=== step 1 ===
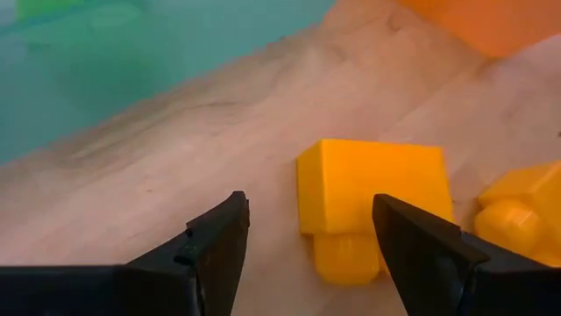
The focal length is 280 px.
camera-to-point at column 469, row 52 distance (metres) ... 0.204
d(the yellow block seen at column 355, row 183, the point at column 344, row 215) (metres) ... 0.014
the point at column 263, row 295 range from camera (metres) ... 0.126
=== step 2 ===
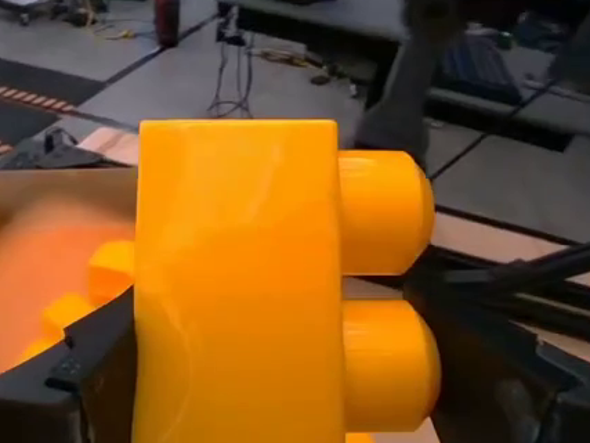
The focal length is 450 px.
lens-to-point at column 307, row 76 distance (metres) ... 3.537
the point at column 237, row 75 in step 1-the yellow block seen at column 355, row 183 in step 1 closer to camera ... yellow block seen at column 355, row 183 in step 1
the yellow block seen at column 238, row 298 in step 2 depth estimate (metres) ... 0.081
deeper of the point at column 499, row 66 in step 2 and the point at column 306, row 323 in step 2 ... point at column 499, row 66 in step 2
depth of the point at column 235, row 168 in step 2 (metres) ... 0.086
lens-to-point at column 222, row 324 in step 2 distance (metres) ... 0.080
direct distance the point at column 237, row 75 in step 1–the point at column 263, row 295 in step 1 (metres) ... 0.108
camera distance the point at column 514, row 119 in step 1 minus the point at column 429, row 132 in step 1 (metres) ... 0.027
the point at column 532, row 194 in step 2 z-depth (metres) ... 2.610
